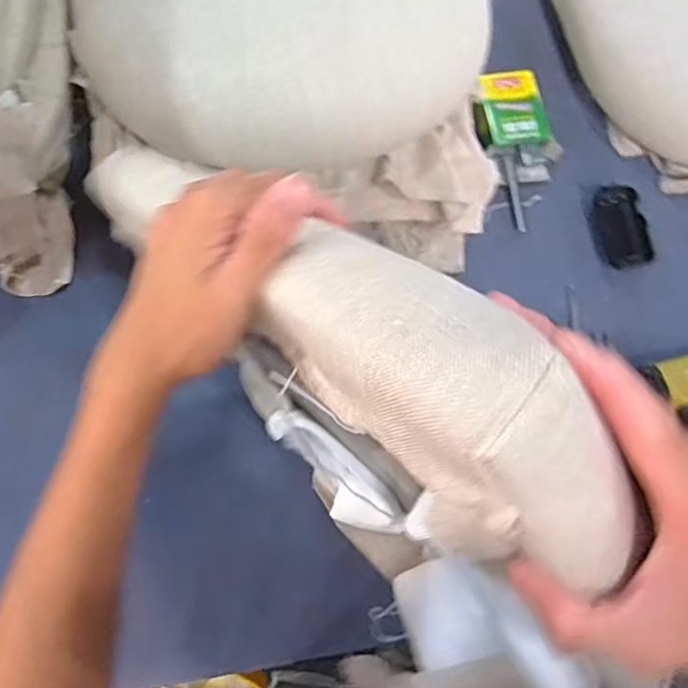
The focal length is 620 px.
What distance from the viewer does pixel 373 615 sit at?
2.098ft

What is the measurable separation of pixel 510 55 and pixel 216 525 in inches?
30.03

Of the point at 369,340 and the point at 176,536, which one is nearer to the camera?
the point at 369,340

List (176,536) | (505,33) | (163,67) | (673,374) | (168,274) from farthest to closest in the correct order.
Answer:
(505,33)
(673,374)
(176,536)
(163,67)
(168,274)

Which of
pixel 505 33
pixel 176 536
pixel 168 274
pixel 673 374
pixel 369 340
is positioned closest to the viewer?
pixel 369 340

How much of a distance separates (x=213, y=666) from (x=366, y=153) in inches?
21.43

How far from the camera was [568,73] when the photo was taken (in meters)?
0.906

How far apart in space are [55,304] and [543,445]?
2.260 ft

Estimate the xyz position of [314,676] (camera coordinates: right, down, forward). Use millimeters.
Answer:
(-29, 276, 538)

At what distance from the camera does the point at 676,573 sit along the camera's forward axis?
249mm

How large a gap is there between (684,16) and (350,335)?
0.846 m

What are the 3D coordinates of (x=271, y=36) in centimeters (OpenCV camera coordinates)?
(-7.5, -30.7, 60.1)

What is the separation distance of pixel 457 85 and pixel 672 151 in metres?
0.384

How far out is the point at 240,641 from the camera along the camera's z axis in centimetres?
66.0

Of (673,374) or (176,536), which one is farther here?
(673,374)

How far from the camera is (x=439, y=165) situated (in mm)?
681

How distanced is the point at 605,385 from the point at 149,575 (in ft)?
1.903

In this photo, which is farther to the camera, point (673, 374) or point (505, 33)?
point (505, 33)

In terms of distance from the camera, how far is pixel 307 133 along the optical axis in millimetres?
582

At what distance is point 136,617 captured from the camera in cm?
64.9

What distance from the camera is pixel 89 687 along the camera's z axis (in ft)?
1.033

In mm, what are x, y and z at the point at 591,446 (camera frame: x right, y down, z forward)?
(77, 32, 212)

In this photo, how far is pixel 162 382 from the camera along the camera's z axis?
29.8cm
